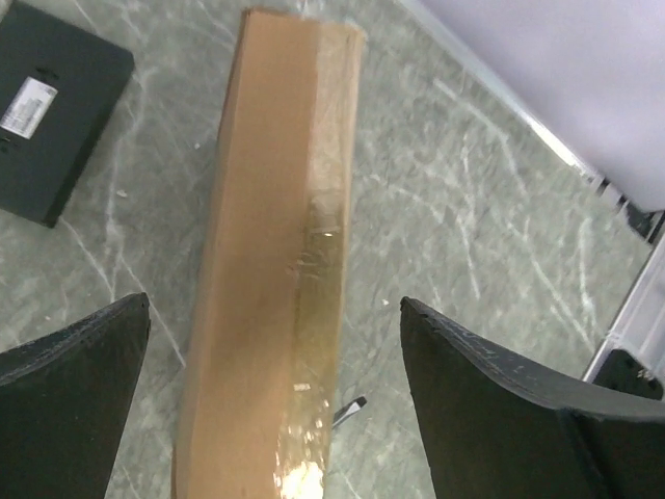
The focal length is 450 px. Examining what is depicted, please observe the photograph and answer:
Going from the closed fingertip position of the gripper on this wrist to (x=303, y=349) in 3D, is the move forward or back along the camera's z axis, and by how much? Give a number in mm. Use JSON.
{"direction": "forward", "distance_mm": 53}

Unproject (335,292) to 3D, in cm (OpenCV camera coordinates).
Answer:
(0.1, 2.0, 21.0)

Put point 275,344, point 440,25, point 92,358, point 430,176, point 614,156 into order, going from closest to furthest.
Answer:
point 92,358 → point 275,344 → point 430,176 → point 440,25 → point 614,156

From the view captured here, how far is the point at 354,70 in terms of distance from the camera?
231 millimetres

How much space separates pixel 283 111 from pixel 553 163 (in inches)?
15.52

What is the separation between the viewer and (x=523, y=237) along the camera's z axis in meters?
0.481

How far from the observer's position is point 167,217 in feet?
1.211

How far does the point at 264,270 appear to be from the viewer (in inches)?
7.93

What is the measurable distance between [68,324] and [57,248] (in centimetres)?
6.1

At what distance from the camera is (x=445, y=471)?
108 millimetres

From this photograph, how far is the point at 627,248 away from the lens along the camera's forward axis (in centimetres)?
52.3

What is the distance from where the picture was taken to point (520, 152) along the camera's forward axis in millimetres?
498

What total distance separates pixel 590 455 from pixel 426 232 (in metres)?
0.393

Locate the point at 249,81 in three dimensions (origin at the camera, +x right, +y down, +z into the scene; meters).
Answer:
(-0.041, -0.082, 0.216)

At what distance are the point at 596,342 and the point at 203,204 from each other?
42.4cm

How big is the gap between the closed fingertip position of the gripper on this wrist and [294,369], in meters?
0.061

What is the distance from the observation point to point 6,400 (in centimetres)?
7.0

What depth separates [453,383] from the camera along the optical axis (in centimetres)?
10.3

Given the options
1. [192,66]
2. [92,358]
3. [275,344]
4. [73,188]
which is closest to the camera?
[92,358]

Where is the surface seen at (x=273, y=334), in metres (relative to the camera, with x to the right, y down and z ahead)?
(-0.026, 0.038, 0.198)

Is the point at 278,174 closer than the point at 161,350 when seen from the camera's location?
Yes

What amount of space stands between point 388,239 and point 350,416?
163 millimetres

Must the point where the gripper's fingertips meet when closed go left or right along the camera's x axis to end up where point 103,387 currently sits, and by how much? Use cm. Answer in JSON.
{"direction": "left", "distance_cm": 3.8}

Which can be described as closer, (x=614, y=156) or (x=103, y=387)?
(x=103, y=387)

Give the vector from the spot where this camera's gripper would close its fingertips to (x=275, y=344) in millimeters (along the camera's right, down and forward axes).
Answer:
(-6, 24, 50)

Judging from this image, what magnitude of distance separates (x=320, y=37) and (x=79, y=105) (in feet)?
0.728
